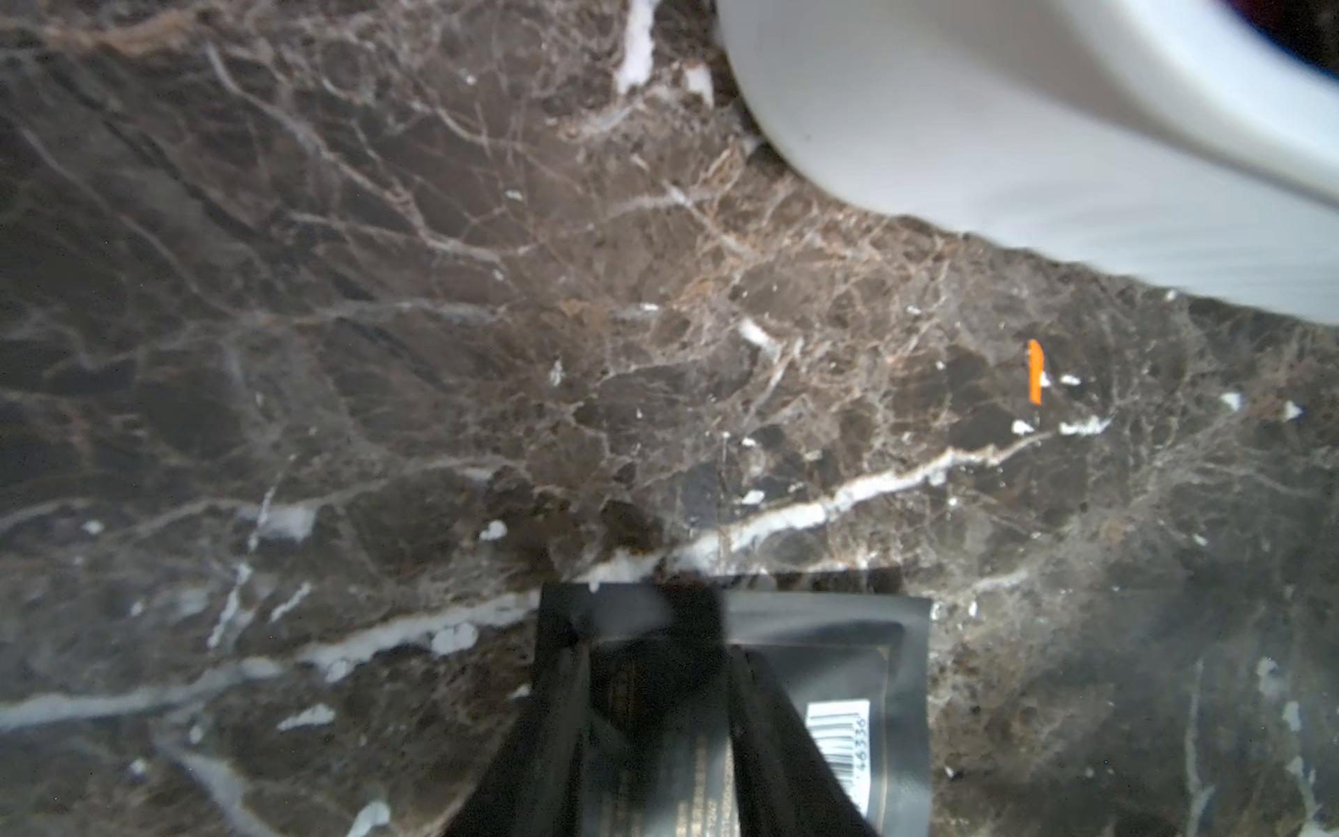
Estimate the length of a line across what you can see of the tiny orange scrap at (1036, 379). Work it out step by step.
Physical size ≈ 1.5 cm
Edge pixels: (1036, 340), (1036, 404)
Size in pixels = 404 - 340 = 64 px
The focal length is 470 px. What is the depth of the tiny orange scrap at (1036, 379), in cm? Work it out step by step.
Depth = focal length * physical size / size in pixels = 470 * 1.5 / 64 = 11.0 cm
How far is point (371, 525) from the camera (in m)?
0.083
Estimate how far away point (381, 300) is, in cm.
8.1
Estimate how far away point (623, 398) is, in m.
0.093
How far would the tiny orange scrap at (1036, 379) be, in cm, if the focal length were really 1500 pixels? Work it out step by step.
Depth = focal length * physical size / size in pixels = 1500 * 1.5 / 64 = 35.2 cm
